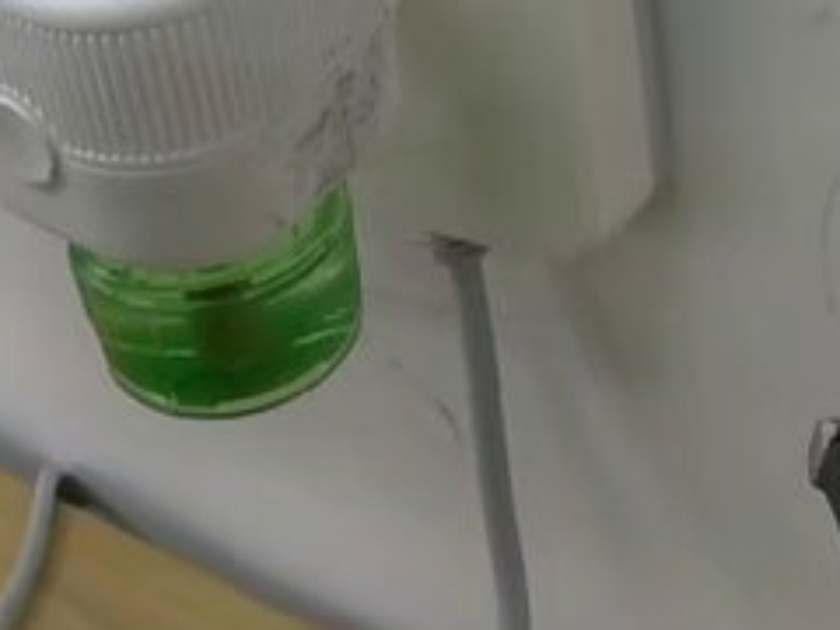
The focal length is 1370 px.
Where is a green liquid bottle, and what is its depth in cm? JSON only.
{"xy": [229, 337], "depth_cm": 18.5}
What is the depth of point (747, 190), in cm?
23.8
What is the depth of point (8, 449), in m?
0.520
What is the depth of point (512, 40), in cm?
19.7
